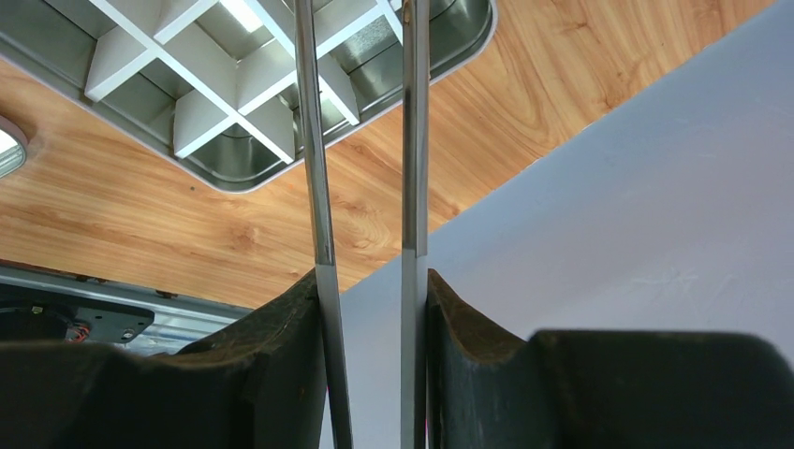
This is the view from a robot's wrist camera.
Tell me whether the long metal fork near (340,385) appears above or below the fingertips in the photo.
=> Below.
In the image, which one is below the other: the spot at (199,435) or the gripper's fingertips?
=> The spot at (199,435).
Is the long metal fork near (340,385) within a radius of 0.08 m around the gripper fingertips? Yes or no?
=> Yes.
